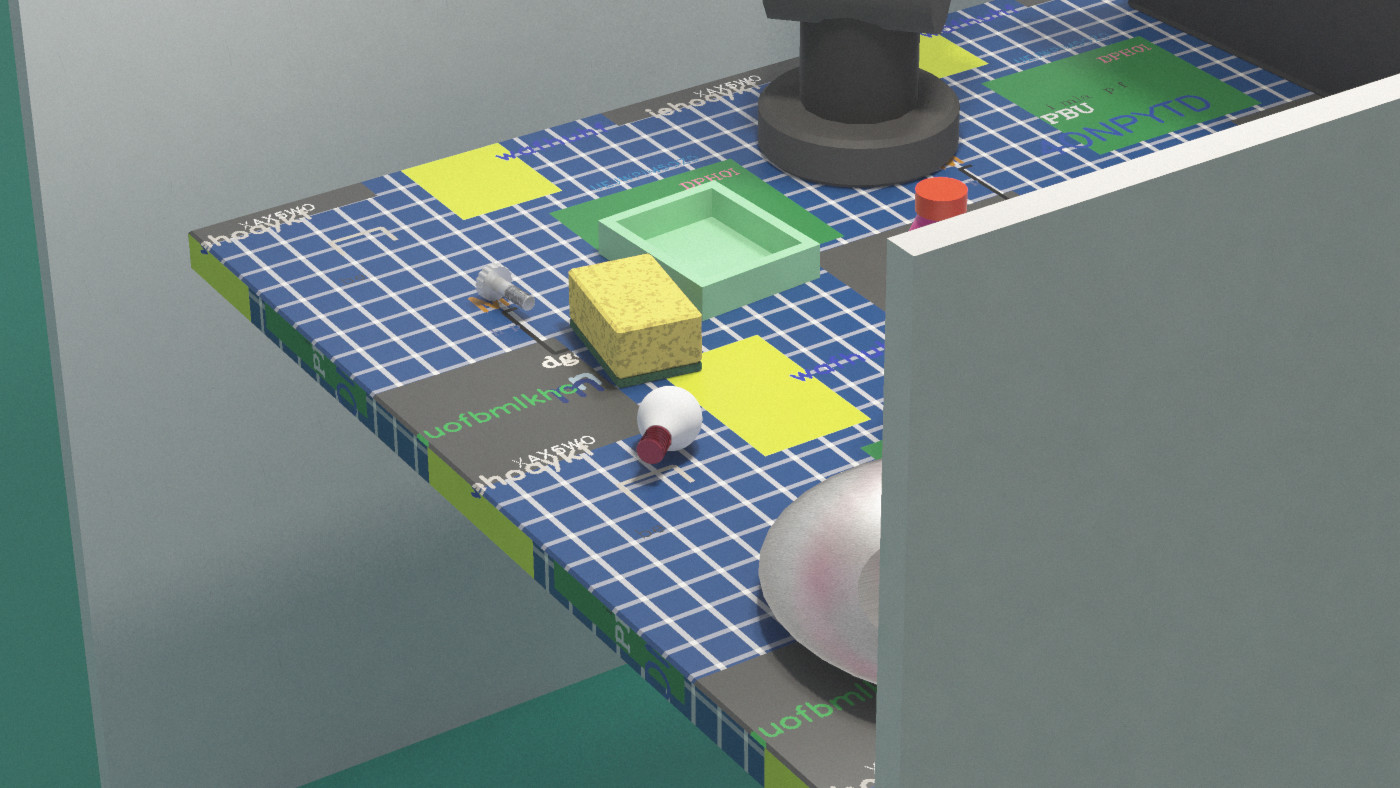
If you measured straight from the tray located at column 714, row 247 to the surface at column 47, row 472 with a ruler, what would you get? Use meters. 1.22
Is the separation between the tray located at column 714, row 247 and the camera under 3 meters? (Y/N) Y.
The bulb located at column 667, row 422 farther than the surface at column 1067, row 458 by? Use meters. 0.39
Does the sponge located at column 635, row 320 sit beyond the 5 meters mark from the camera? (Y/N) N.
Hey, which is nearer the camera, the surface at column 356, row 575 or the surface at column 731, row 279? surface at column 731, row 279
Could you estimate how much farther the surface at column 47, row 472 is from the camera than the surface at column 1388, row 5? Use meters. 1.03
How far back from the lens is the bolt located at column 501, row 286? Use meters. 2.18
How far away does the surface at column 1218, row 31 sit from the point where this was shot? Use meters. 2.49
